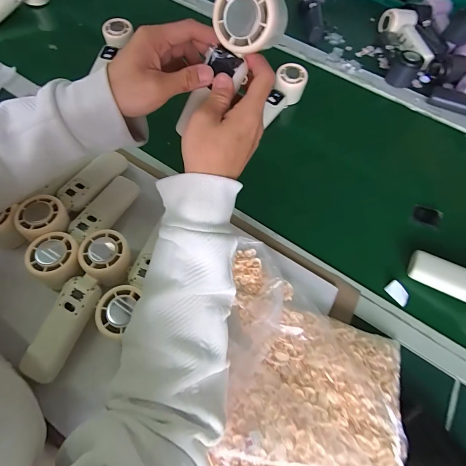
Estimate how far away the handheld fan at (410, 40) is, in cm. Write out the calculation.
Edge pixels: (397, 8), (423, 71)
Actual size ≈ 15.4 cm
Apparent size = √((423 − 397)² + (71 − 8)²) = 68 px
Focal length ≈ 290 px
Distance = focal length × actual size ÷ apparent size = 290 × 15.4 ÷ 68 = 65.7 cm
